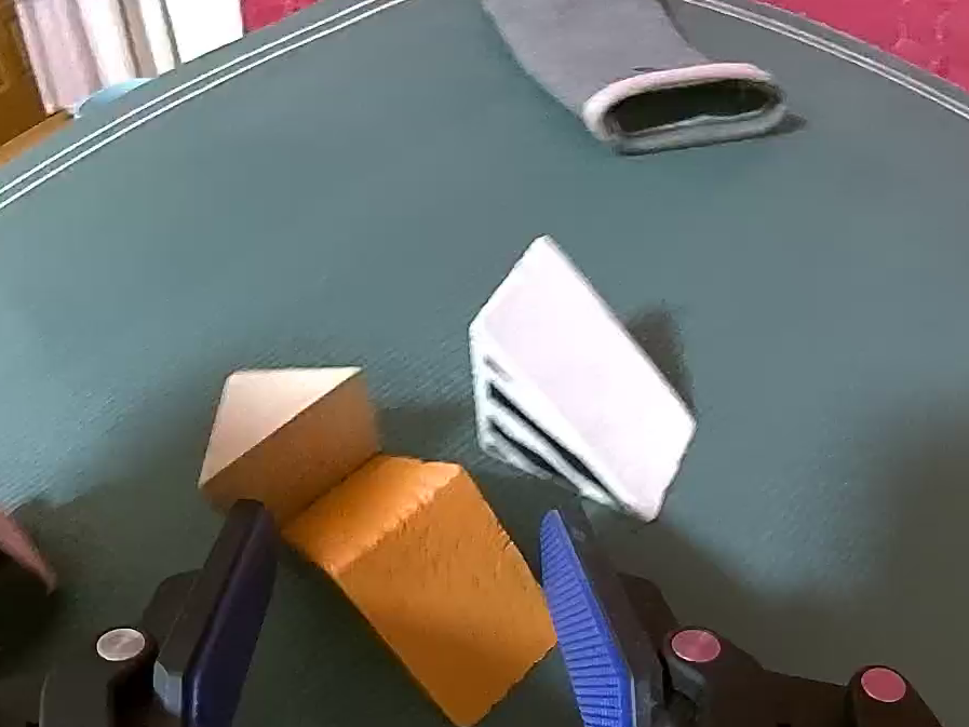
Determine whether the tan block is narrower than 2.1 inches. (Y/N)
Y.
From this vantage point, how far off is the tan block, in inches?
4.7
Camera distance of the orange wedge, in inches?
4.2
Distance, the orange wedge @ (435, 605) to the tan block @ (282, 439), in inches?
1.6
